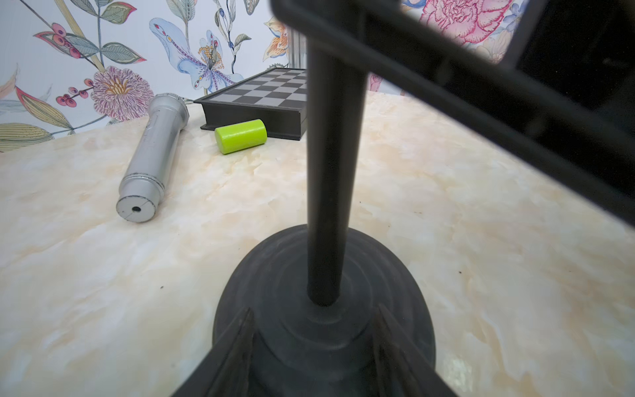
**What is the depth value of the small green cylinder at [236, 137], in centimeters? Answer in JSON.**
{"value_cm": 26.8}

